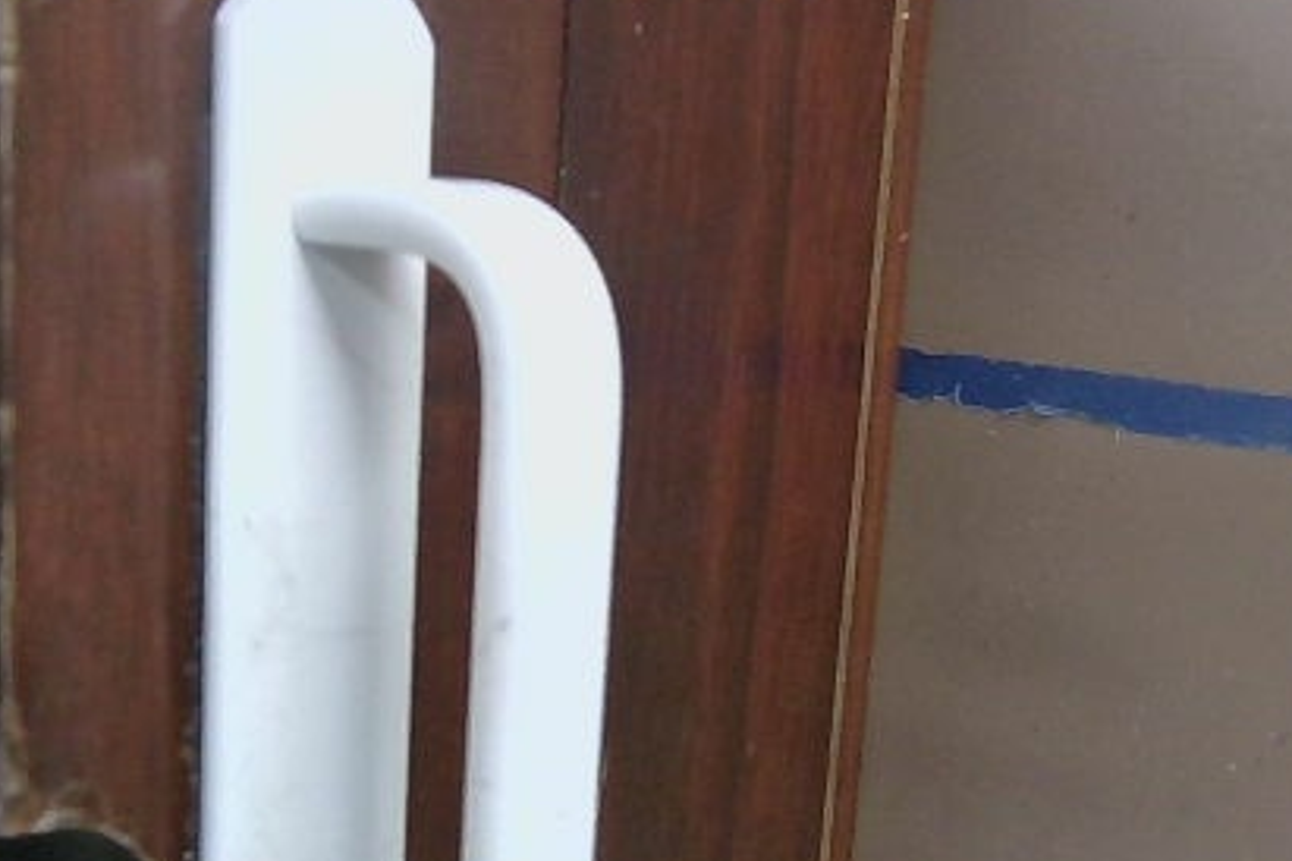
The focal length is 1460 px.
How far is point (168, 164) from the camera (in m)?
0.134
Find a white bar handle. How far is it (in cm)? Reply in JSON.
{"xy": [334, 212], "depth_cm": 13.9}
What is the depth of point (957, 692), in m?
0.283
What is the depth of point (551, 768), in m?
0.137
